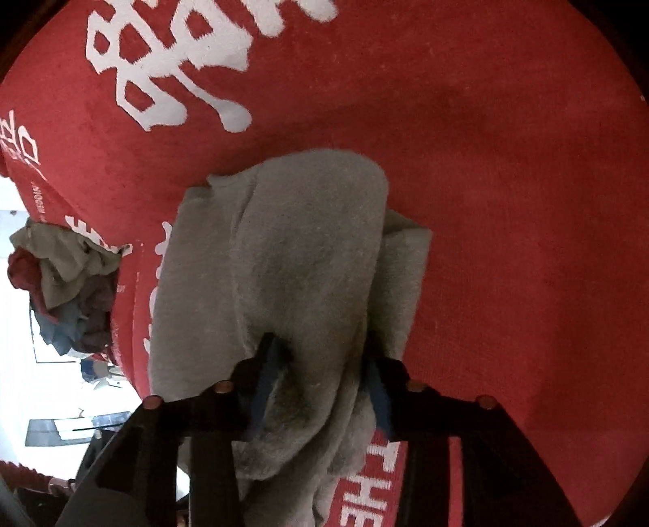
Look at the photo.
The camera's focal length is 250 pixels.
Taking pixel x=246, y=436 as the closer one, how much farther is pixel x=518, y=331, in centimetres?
4.2 centimeters

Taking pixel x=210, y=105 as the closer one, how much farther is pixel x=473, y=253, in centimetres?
2.8 centimeters

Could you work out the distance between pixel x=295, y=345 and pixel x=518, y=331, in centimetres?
12.7 centimeters

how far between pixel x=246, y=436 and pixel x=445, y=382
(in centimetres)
11.4 centimeters

